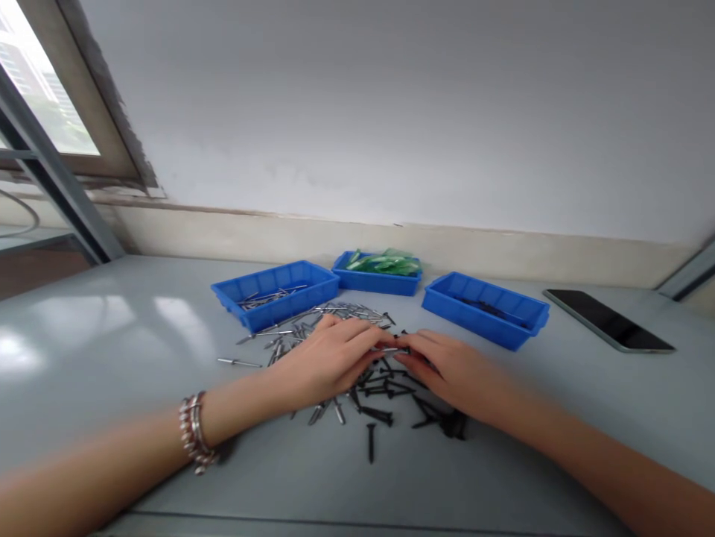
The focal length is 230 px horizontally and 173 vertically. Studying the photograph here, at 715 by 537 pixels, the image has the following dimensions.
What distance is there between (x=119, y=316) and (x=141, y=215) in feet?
1.09

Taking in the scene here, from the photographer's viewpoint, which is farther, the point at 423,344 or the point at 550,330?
the point at 550,330

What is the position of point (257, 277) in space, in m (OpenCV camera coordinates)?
(-0.148, 0.017, 0.351)

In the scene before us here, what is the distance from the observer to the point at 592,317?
508 millimetres

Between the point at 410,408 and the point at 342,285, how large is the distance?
0.24 meters

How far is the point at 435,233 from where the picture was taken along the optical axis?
42.3cm

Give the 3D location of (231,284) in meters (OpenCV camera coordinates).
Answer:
(-0.171, 0.028, 0.322)

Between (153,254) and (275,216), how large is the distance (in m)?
0.31

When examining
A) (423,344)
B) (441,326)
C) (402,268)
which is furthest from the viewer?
(402,268)

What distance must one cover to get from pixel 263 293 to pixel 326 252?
158 millimetres

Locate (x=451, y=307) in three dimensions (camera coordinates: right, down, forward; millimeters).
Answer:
(128, 70, 308)

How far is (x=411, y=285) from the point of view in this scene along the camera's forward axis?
0.36 metres

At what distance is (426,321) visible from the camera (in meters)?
0.33

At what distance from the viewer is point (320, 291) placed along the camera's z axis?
335 mm

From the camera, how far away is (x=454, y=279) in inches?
15.08

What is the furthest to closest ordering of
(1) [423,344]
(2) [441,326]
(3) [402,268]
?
(3) [402,268] > (2) [441,326] > (1) [423,344]

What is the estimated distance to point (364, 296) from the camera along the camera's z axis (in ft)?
1.24

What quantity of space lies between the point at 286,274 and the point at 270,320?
0.365ft

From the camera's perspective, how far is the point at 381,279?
1.212 feet

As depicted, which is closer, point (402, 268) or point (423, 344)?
point (423, 344)

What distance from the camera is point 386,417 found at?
0.681 ft

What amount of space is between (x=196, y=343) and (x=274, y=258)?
380mm
